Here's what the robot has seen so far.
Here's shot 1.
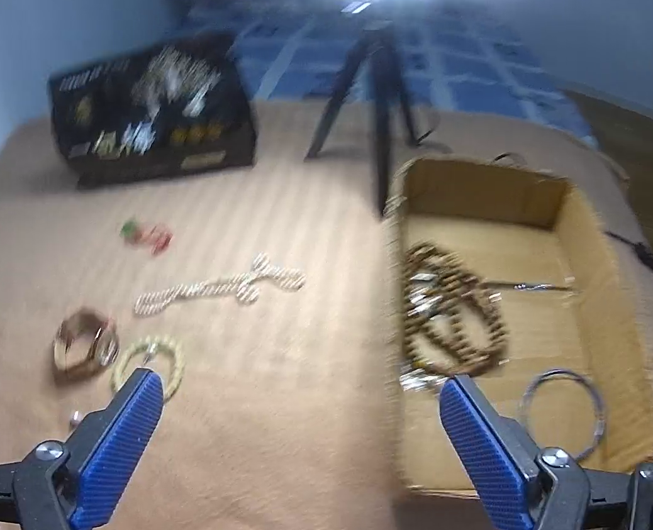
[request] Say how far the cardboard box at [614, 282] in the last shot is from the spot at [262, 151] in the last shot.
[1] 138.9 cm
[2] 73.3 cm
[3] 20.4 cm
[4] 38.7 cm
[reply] 4
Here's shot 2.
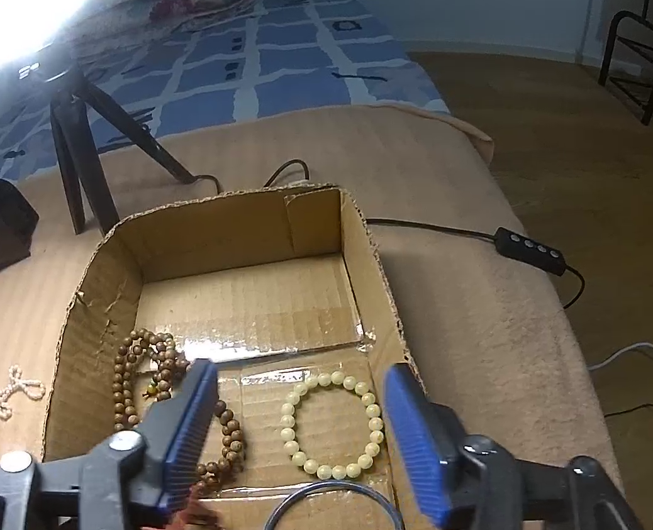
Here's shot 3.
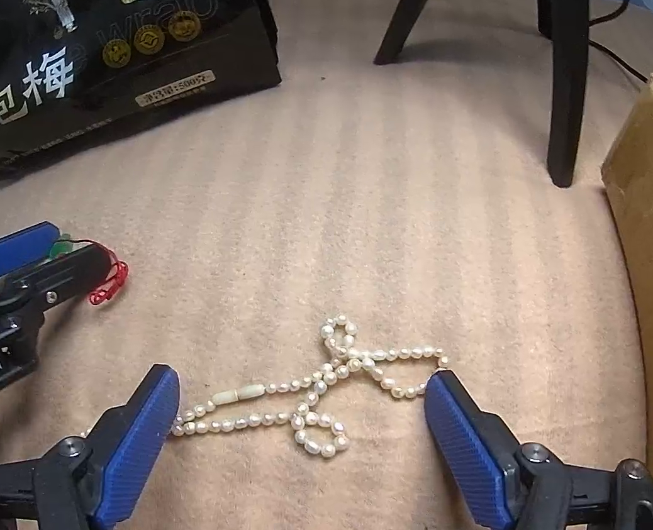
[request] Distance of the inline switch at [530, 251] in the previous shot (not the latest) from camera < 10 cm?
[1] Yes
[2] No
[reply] 2
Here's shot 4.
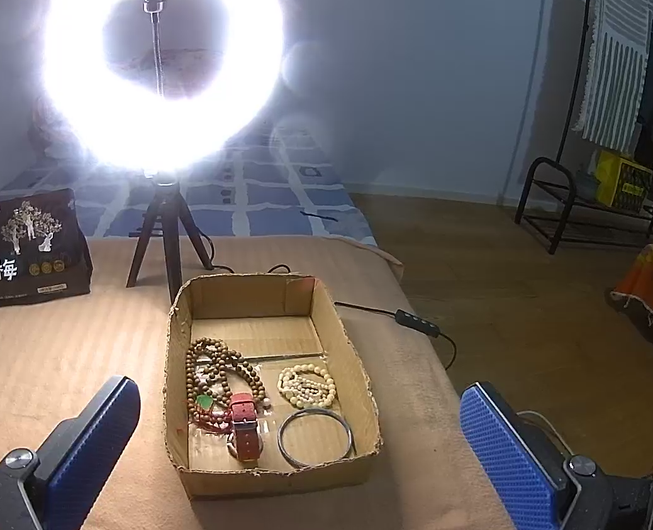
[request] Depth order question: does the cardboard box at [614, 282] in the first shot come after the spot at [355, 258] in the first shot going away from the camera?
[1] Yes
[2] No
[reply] 2
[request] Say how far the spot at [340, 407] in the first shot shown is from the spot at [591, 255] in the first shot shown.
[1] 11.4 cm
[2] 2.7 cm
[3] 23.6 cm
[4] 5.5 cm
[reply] 3
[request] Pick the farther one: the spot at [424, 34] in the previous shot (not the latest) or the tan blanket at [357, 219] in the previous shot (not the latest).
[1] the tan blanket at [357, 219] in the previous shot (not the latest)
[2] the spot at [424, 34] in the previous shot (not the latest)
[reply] 2
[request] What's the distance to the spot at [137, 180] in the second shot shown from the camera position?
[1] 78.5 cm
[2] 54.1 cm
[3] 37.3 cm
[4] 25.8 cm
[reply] 3
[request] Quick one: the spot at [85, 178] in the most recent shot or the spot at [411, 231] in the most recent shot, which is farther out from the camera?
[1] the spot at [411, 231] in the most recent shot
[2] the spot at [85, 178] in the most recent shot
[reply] 1
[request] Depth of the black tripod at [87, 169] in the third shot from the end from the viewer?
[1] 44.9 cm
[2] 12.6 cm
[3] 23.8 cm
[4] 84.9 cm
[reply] 3
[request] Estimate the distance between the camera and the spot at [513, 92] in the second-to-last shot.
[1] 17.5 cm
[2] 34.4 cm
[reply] 1
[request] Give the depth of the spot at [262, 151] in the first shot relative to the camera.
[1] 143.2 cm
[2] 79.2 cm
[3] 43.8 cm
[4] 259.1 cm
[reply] 3
